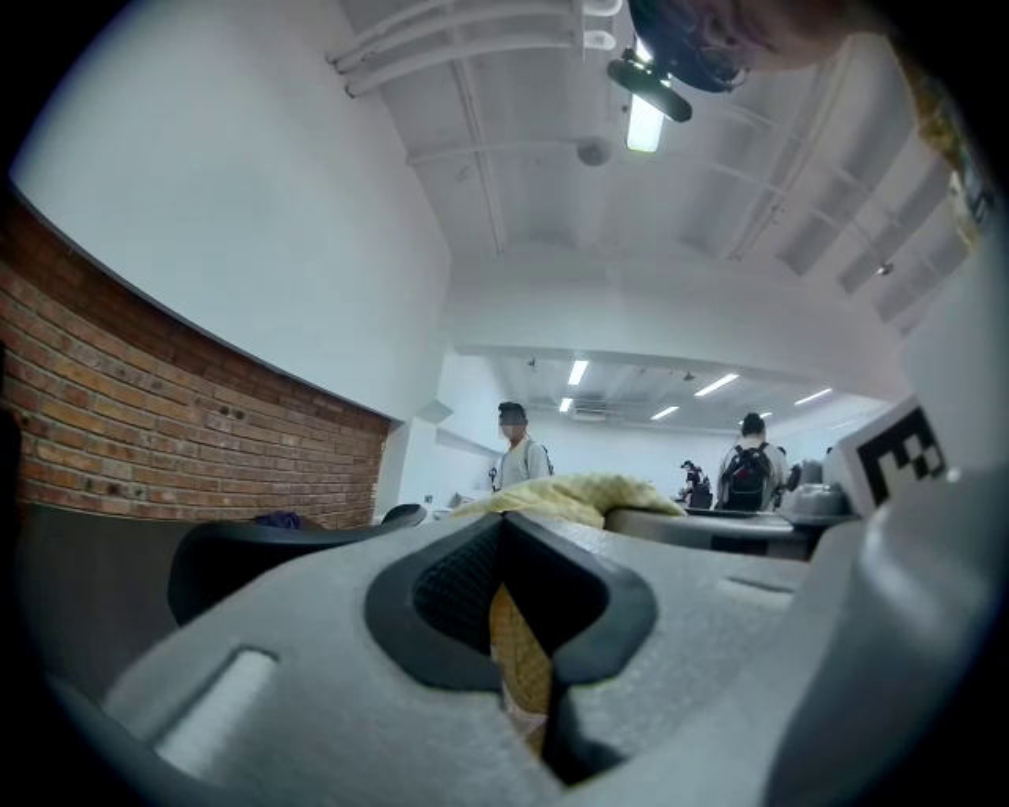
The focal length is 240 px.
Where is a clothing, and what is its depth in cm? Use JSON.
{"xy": [524, 464], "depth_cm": 150.0}
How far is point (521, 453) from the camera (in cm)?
153.5
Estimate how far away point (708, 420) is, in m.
4.520
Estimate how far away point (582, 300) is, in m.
1.852
